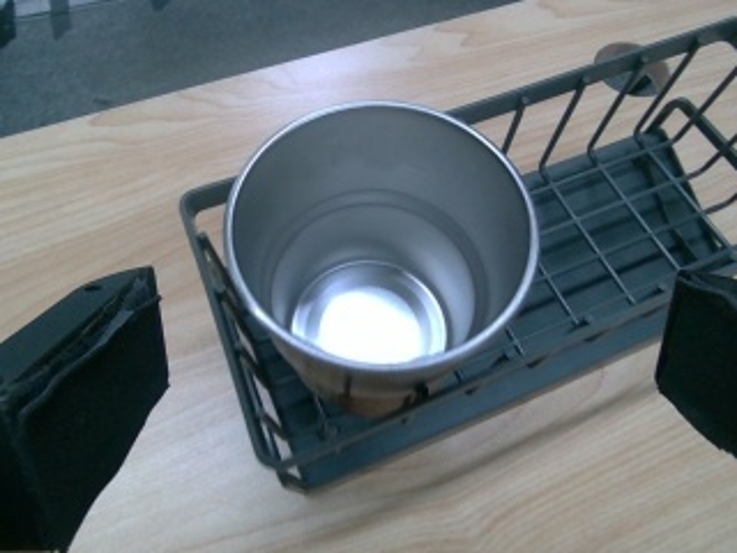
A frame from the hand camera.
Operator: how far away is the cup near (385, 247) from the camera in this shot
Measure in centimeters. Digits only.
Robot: 18.2
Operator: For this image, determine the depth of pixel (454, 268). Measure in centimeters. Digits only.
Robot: 17.1
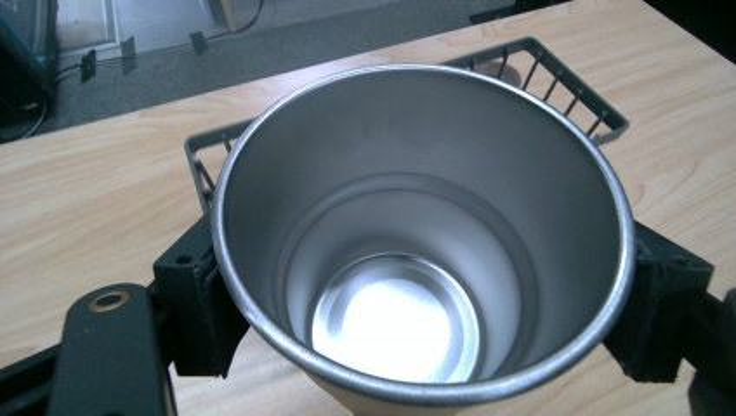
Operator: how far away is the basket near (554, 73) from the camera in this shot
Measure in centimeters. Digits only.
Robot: 24.1
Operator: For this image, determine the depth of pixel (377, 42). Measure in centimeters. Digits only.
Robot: 143.2
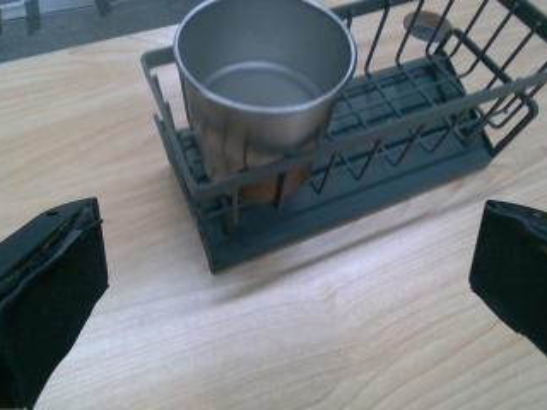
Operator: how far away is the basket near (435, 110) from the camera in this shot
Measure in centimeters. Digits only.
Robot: 18.6
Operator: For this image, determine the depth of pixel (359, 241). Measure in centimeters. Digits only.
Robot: 26.2
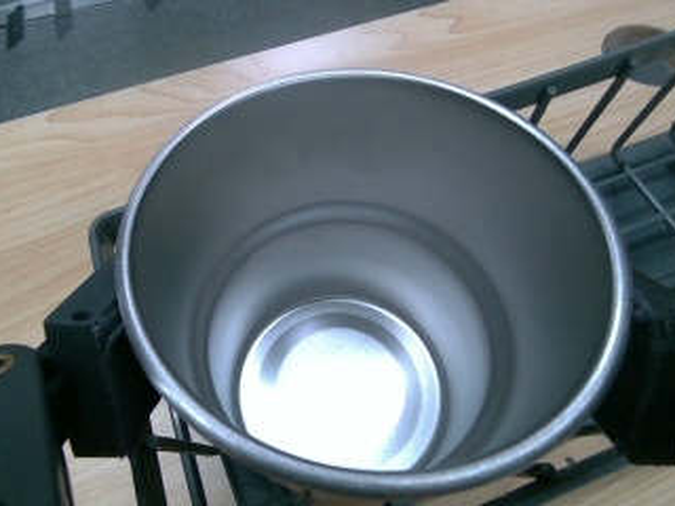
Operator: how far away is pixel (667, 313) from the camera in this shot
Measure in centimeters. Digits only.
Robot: 6.9
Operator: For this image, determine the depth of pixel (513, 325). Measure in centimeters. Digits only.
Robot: 8.8
